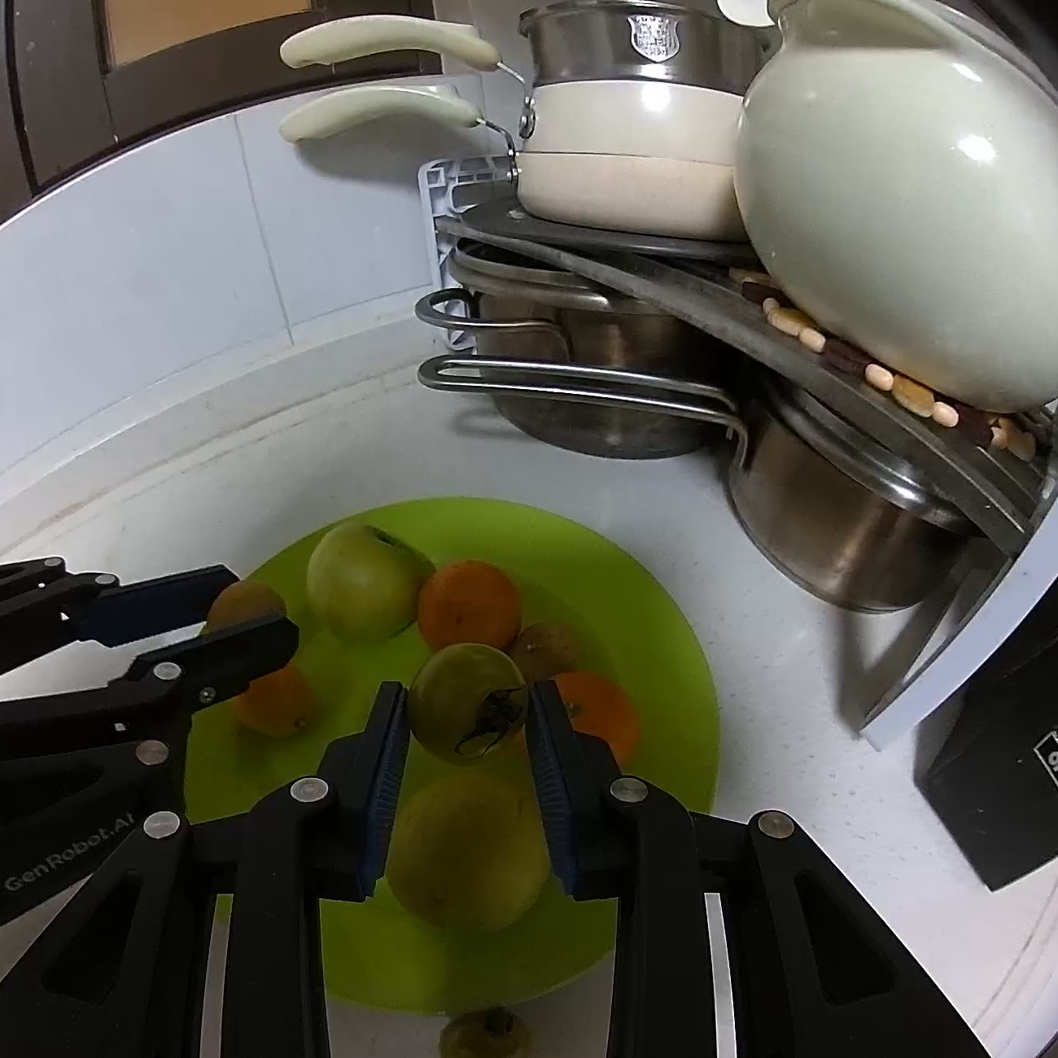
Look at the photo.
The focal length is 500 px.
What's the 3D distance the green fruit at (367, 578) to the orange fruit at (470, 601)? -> 1.6 in
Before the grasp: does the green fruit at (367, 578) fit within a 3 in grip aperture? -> Yes
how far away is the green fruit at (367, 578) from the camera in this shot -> 7.5 in
